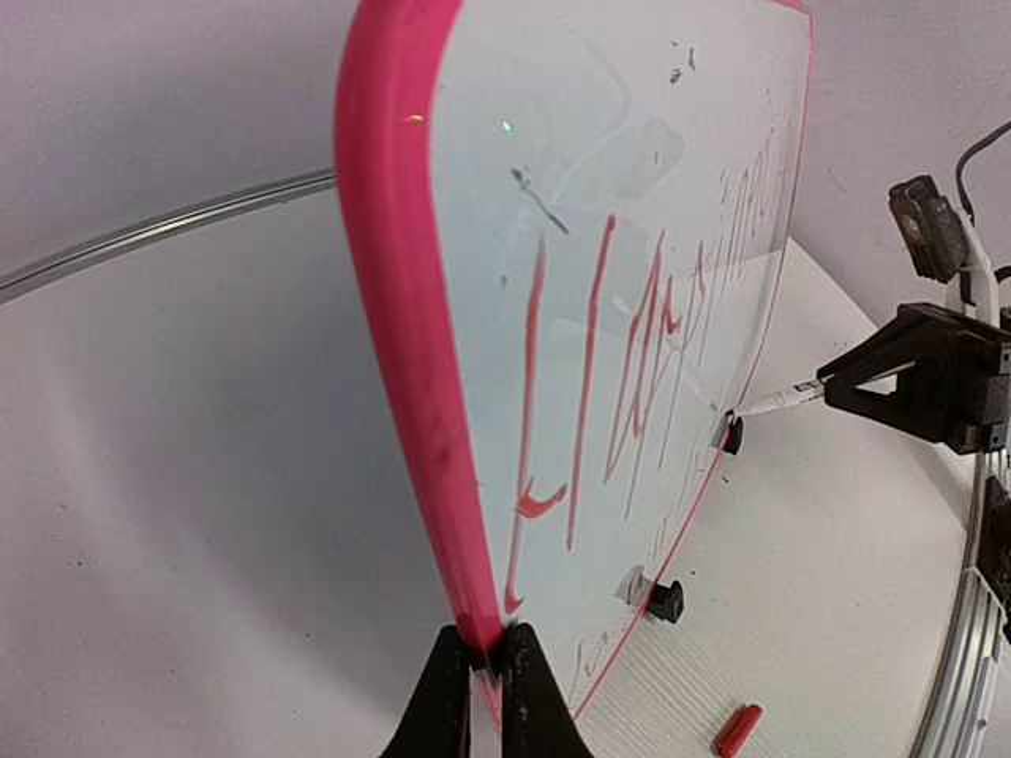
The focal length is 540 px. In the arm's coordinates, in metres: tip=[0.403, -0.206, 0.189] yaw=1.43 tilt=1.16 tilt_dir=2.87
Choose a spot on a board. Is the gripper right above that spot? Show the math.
Board: pixel (566, 172)
Spot straight below the gripper: (383, 700)
Gap right in the picture: about -0.014 m, ignoring height (the point only appears right of the landing spot because of the viewpoint)
Gap up in the picture: about 0.033 m
Picture right, in the arm's axes = (cos(yaw), sin(yaw)) = (cos(1.43), sin(1.43)) = (0.140, 0.990)
Picture up, in the arm's axes = (-sin(yaw), cos(yaw)) = (-0.990, 0.140)
Move = gap right * picture right + gap up * picture up = -0.014 * (0.140, 0.990) + 0.033 * (-0.990, 0.140) = (-0.035, -0.009) m
Goal = tip + move = (0.403, -0.206) + (-0.035, -0.009) = (0.368, -0.215) m
Distance to move = sqrt((-0.035)^2 + (-0.009)^2) = 0.036 m
Lined up (within 0.02 m)? 0.036 >= 0.02, so no
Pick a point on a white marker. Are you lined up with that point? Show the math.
White marker: pixel (801, 394)
Spot straight below the gripper: (383, 700)
Gap right in the picture: about 0.190 m
Gap up in the picture: about 0.135 m
Picture right, in the arm's axes = (cos(yaw), sin(yaw)) = (cos(1.43), sin(1.43)) = (0.140, 0.990)
Picture up, in the arm's axes = (-sin(yaw), cos(yaw)) = (-0.990, 0.140)
Move = gap right * picture right + gap up * picture up = 0.190 * (0.140, 0.990) + 0.135 * (-0.990, 0.140) = (-0.107, 0.207) m
Goal = tip + move = (0.403, -0.206) + (-0.107, 0.207) = (0.296, 0.001) m
Distance to move = sqrt((-0.107)^2 + 0.207^2) = 0.233 m
Lined up (within 0.02 m)? 0.233 >= 0.02, so no
